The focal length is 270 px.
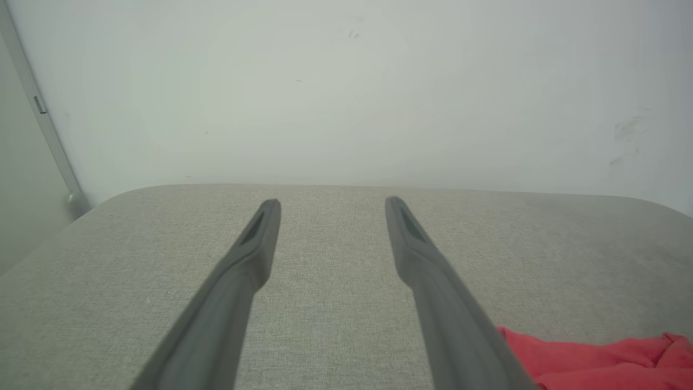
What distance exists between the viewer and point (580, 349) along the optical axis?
208 mm

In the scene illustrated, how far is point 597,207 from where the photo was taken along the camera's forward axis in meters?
0.457

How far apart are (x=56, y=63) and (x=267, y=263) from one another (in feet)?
2.508

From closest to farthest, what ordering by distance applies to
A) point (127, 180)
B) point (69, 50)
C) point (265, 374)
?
point (265, 374) < point (69, 50) < point (127, 180)

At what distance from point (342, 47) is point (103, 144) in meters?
0.591

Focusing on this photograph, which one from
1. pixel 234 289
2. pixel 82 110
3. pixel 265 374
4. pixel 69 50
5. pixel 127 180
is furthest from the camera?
pixel 127 180

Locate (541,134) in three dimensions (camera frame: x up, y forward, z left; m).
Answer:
(0.126, 0.646, -0.479)

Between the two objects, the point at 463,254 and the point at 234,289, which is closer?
the point at 234,289

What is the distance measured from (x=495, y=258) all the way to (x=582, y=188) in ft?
2.106

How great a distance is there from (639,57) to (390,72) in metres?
0.586

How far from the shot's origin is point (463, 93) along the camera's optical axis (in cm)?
58.8

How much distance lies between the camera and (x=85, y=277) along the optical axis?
0.262 meters

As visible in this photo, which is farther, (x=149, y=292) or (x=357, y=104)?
(x=357, y=104)

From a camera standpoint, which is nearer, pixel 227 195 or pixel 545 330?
pixel 545 330

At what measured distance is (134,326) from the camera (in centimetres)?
21.6

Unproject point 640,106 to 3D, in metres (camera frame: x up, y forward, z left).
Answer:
(0.195, 0.628, -0.735)

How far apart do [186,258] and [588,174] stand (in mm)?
946

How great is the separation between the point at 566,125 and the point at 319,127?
60.2cm

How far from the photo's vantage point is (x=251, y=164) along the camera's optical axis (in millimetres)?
640

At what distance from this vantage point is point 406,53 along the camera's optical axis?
54.3 centimetres

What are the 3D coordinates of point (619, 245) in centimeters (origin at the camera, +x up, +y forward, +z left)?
(-8.4, 35.4, -38.0)

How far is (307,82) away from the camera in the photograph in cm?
55.7

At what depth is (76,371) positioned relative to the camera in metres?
0.182
